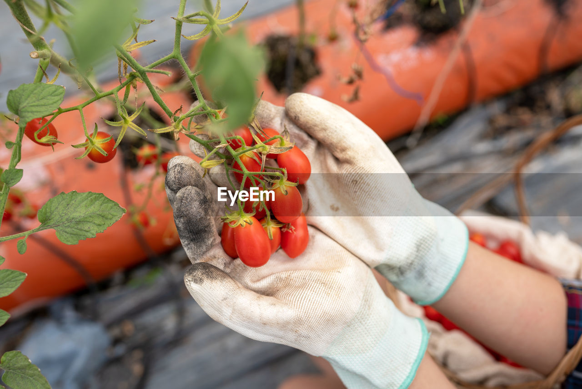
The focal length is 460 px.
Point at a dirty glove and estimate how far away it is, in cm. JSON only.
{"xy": [371, 198], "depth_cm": 39.6}
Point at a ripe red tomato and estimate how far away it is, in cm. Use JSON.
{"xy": [252, 243], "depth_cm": 31.3}
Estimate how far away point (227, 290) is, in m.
0.34
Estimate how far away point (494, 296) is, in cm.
42.6
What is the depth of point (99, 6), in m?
0.14
